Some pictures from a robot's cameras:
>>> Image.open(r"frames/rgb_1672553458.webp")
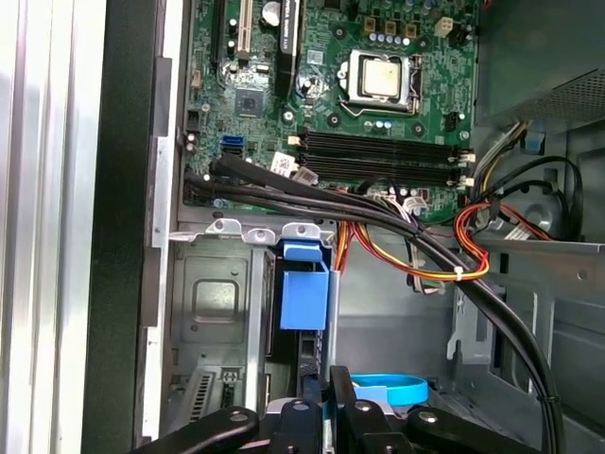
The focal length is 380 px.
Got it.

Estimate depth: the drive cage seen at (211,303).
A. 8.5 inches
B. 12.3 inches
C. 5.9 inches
B
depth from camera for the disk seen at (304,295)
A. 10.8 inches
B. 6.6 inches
B
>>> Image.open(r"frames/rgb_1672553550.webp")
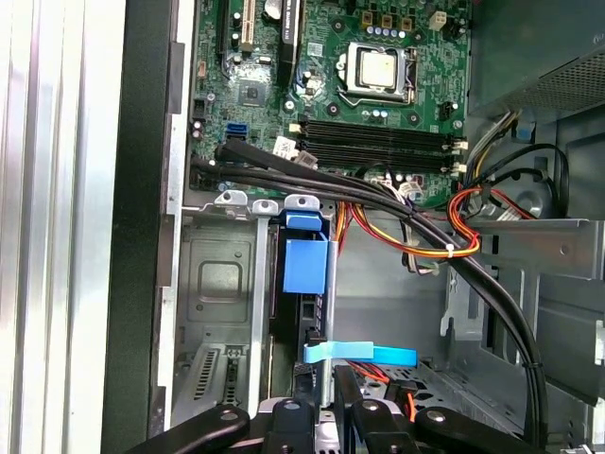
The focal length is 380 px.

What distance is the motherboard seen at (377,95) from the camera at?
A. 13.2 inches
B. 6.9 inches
A
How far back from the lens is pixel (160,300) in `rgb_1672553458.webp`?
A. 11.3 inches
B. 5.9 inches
B
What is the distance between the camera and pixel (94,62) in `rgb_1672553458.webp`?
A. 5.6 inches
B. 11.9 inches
B
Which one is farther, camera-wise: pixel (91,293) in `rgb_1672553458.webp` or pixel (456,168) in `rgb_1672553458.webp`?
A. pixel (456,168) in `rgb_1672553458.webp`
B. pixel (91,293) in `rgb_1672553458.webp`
A
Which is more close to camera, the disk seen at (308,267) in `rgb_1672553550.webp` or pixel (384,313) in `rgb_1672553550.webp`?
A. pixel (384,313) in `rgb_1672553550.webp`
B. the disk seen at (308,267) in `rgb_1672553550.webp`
B
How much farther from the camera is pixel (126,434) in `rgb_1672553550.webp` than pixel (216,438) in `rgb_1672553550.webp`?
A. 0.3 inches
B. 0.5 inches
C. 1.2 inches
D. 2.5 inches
D
